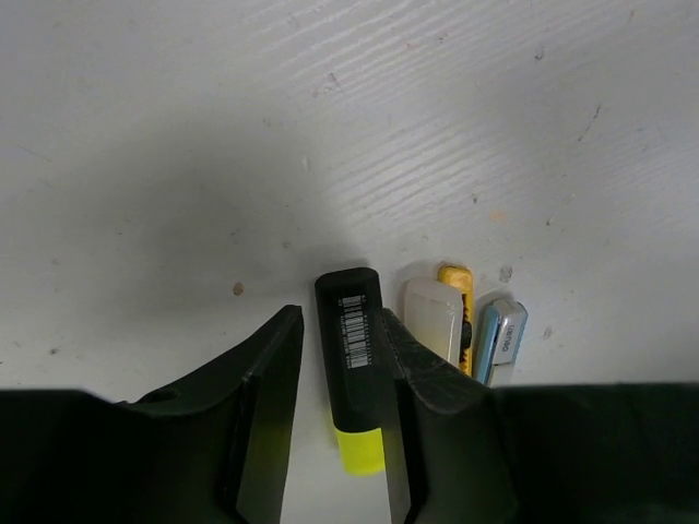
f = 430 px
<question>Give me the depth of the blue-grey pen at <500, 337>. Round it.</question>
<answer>The camera is 0.18 m from the blue-grey pen at <500, 337>.</answer>
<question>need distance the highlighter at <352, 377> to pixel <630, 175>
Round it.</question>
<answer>The distance is about 0.14 m.</answer>
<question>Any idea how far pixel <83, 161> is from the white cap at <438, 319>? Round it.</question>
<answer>It's about 0.13 m.</answer>
